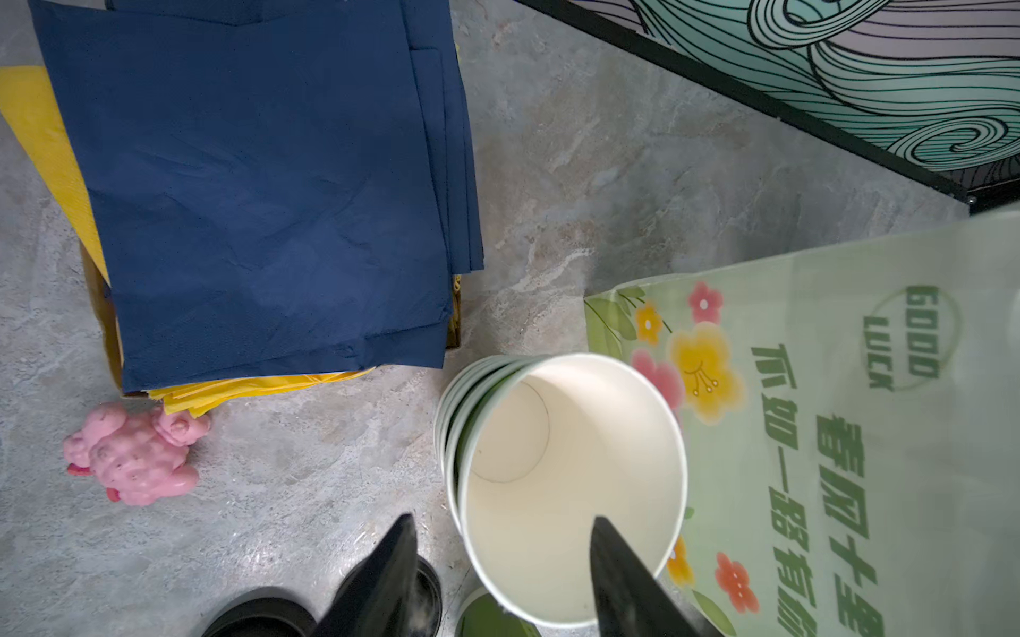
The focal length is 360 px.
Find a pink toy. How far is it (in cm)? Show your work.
Pixel: (129, 449)
Endpoints: (123, 501), (141, 413)
Size in the image = sqrt((141 - 123)^2 + (501 - 413)^2) = 90 px
Real size ≈ 5.7 cm
Distance from the camera = focal length * real size / size in the image = 360 * 5.7 / 90 = 22.8 cm
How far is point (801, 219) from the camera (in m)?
0.427
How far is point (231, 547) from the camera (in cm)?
27.2
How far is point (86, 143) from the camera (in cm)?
20.0
